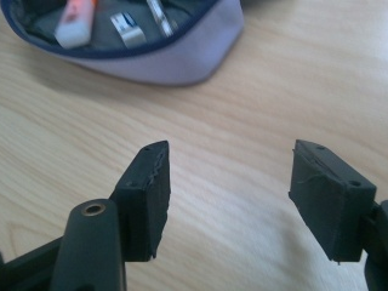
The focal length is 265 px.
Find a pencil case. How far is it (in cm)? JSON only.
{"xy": [176, 57], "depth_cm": 17.0}
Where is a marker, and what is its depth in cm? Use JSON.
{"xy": [76, 20], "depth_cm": 21.6}
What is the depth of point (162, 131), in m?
0.170
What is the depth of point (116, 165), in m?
0.159
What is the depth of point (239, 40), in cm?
21.7
